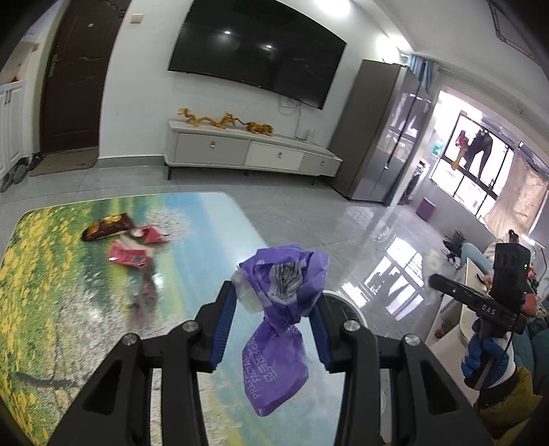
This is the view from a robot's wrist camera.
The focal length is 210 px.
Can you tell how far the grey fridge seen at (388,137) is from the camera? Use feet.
6.2 ft
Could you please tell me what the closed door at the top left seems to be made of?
Dark wood
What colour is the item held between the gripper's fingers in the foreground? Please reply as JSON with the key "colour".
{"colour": "purple"}
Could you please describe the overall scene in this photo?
A gripper holds a crumpled wrapper above a patterned, glossy table in a bright room, with a few more wrappers lying on the table. Behind it are a wall-mounted TV, a low cabinet with ornaments on top, a fridge and a window with clothes hanging by it. At the right edge, a gloved hand is holding another gripper.
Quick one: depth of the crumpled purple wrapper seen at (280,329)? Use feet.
0.3 ft
